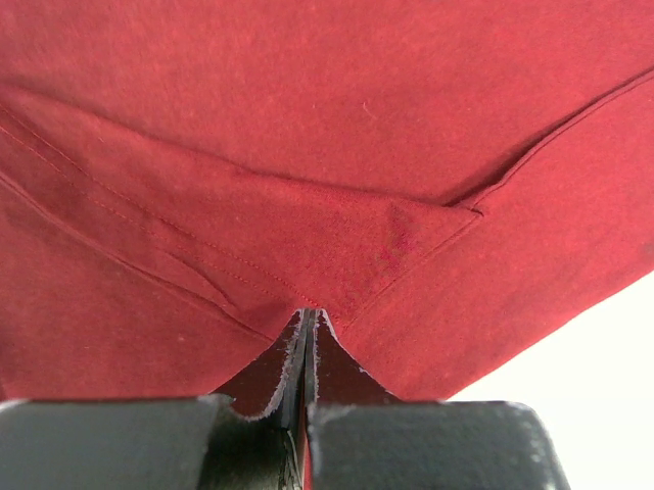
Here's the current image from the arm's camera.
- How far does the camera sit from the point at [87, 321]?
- ~153 millimetres
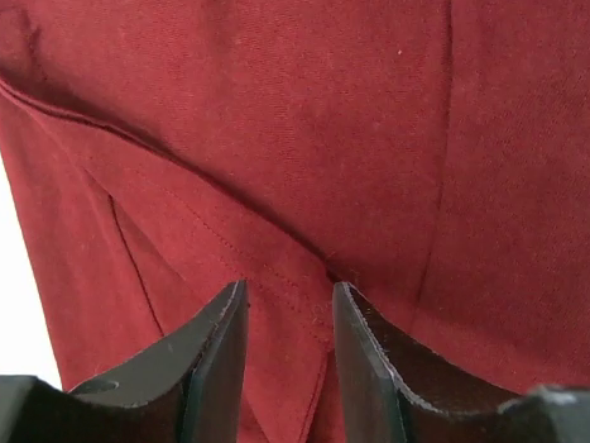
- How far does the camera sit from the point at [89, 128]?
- ~190 millimetres
